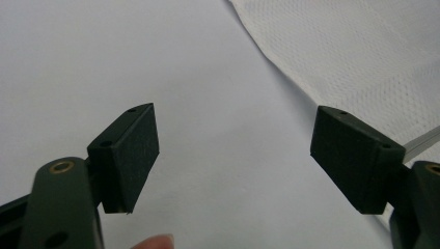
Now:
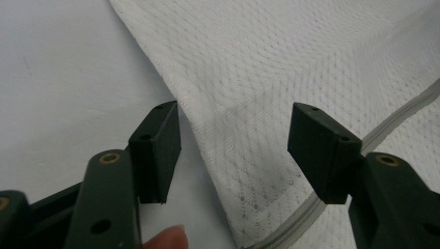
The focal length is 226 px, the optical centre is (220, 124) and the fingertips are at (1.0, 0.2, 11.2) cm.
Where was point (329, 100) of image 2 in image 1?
[393, 107]
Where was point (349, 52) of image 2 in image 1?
[409, 74]
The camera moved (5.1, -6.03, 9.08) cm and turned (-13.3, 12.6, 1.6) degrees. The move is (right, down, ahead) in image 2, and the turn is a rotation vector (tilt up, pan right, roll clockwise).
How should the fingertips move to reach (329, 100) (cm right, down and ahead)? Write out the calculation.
Same point in image 1: (393, 107)
Lens distortion: small
With the camera's turn undone = (393, 107) rotated by (13.3, -12.6, -1.6) degrees = (329, 54)
Shift in y = 54 - 100 = -46 px
Pixels from centre = 54 - 124 = -70 px
Depth = (focal length * move down - pixels from centre * move ahead) / shift = (226 * (-6.03) - (-70) * 9.08) / (-46) = (-1362.78 - (-635.6)) / (-46) = -727.18 / (-46) = 15.8 cm
Right of the camera = (x - centre x) * depth / focal length = (329 - 220) * 15.8 / 226 = 7.6 cm
Down from the camera = (y - centre y) * depth / focal length = (100 - 124) * 15.8 / 226 = -1.7 cm
From the fingertips = (right, down, depth) - fingertips = (7.6, -1.7, 15.8) - (1.0, 0.2, 11.2) = (6.6, -1.9, 4.6) cm
If I closed now, would that point be between the fingertips? no
